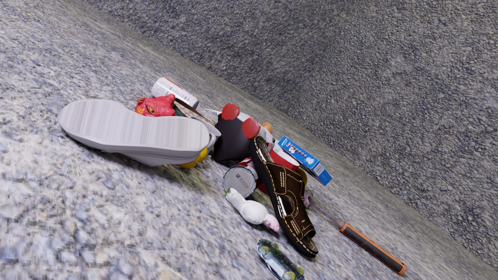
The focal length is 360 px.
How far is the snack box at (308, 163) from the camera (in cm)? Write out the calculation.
Edges: (281, 138), (330, 181)
Actual span parallel to the image plane ≈ 17.1 cm
Span in pixels = √((330 − 281)² + (181 − 138)²) = 65 px
Depth = focal length × actual span ÷ span in pixels = 360 × 17.1 ÷ 65 = 94.7 cm
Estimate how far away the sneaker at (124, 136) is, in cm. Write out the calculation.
Edges: (59, 111), (210, 145)
Actual span parallel to the image plane ≈ 25.9 cm
Span in pixels = √((210 − 59)² + (145 − 111)²) = 155 px
Depth = focal length × actual span ÷ span in pixels = 360 × 25.9 ÷ 155 = 60.2 cm
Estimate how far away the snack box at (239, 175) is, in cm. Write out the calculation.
Edges: (224, 189), (255, 170)
Actual span parallel to the image plane ≈ 7.8 cm
Span in pixels = √((255 − 224)² + (189 − 170)²) = 36 px
Depth = focal length × actual span ÷ span in pixels = 360 × 7.8 ÷ 36 = 78.0 cm
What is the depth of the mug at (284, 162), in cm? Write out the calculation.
Edges: (288, 154), (261, 190)
Actual span parallel to the image plane ≈ 11.5 cm
Span in pixels = √((288 − 261)² + (190 − 154)²) = 45 px
Depth = focal length × actual span ÷ span in pixels = 360 × 11.5 ÷ 45 = 92.0 cm
